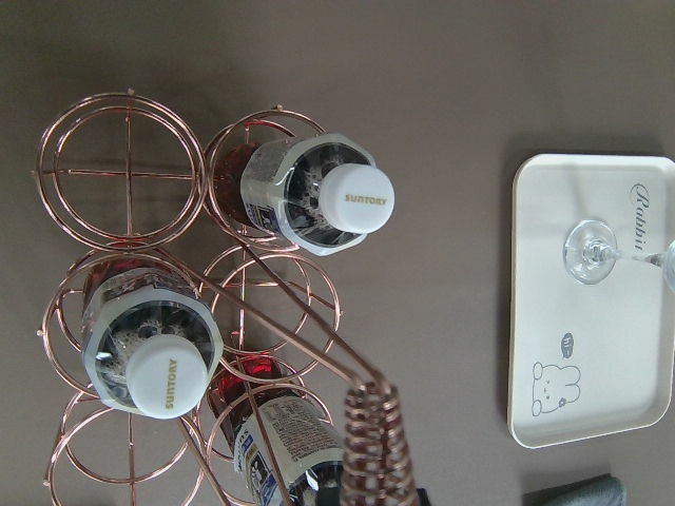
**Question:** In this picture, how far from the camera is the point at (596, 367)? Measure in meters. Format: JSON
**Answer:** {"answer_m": 0.551}

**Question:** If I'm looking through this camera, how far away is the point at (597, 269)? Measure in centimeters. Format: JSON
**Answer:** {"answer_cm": 53.8}

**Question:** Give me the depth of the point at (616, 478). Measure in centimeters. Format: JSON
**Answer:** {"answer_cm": 57.3}

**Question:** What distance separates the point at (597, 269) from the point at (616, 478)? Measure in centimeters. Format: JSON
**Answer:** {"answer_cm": 25.3}

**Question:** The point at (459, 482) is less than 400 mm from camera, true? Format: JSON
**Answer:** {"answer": false}

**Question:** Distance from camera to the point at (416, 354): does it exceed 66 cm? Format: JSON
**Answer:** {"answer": false}

